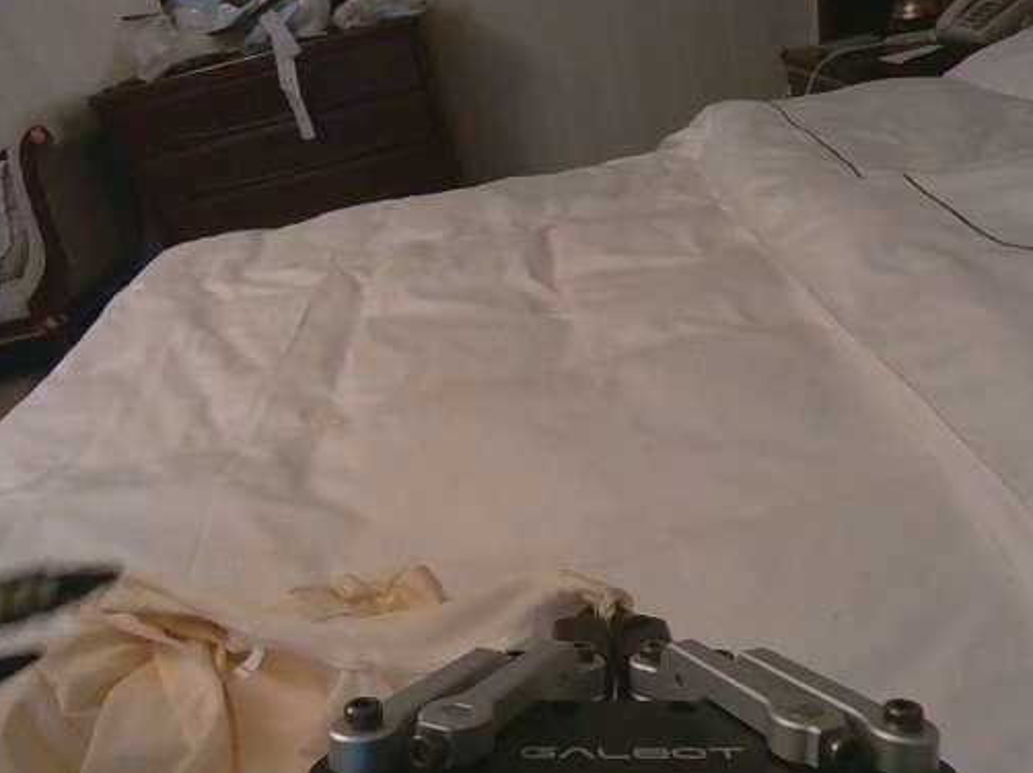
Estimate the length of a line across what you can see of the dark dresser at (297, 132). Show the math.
Real size ≈ 113.5 cm
Opposite edges: (132, 173), (436, 99)
Size in pixels = √((436 − 132)² + (173 − 99)²) = 313 px
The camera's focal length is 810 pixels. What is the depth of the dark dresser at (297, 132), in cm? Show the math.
Depth = focal length × real size ÷ size in pixels = 810 × 113.5 ÷ 313 = 293.7 cm
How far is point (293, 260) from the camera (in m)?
1.442
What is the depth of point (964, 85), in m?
1.348
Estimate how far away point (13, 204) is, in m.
2.712
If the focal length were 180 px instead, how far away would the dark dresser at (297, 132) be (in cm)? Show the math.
Depth = focal length × real size ÷ size in pixels = 180 × 113.5 ÷ 313 = 65.3 cm
